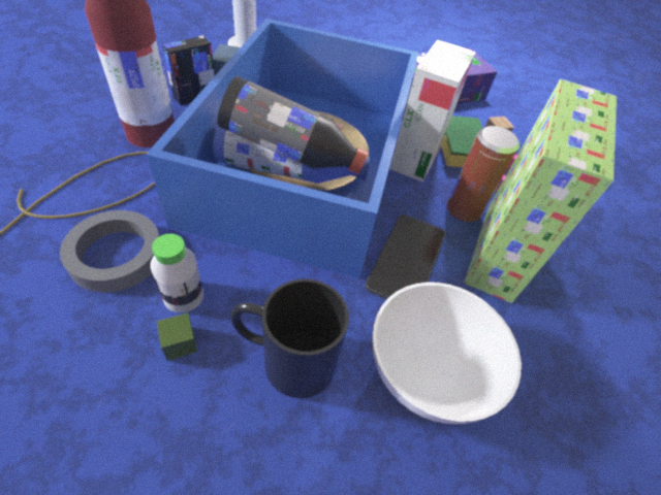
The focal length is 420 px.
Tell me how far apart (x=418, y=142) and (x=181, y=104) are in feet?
1.35

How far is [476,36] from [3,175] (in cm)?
100.9

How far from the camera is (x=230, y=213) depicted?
0.50 m

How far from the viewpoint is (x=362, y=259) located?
19.79 inches

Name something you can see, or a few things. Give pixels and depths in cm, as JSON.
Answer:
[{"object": "box", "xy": [189, 67], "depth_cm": 68.7}, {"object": "can", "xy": [481, 172], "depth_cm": 54.2}, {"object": "block", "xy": [177, 336], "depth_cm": 42.6}]

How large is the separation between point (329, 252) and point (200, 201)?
0.539ft

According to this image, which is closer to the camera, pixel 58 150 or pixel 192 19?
pixel 58 150

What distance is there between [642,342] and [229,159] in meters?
0.58

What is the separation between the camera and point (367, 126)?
2.418 feet

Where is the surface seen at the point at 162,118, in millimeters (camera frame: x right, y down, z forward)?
(-249, -192, 625)

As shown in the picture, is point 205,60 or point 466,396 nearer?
point 466,396

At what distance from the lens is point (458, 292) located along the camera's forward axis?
463 millimetres

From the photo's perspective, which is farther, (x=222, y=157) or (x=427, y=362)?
(x=222, y=157)

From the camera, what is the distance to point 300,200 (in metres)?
0.46

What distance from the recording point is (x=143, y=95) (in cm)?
58.2

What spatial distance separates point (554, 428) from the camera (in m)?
0.44

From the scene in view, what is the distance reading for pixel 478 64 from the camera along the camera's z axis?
804mm

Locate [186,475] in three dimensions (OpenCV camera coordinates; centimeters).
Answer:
(-12.9, 20.5, 37.7)
